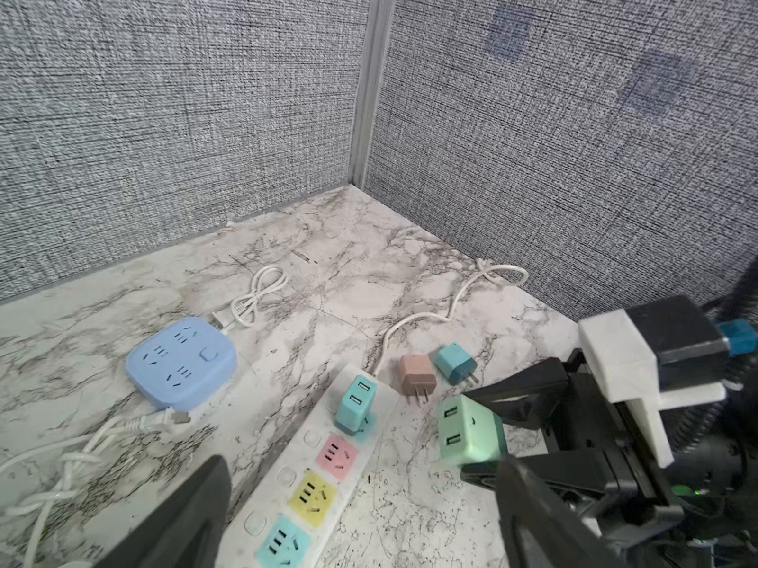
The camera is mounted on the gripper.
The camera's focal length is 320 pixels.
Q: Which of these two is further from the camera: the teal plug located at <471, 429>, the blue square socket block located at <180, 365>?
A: The blue square socket block.
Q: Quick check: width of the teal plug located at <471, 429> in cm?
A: 4.5 centimetres.
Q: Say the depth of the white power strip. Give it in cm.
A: 26.9 centimetres.
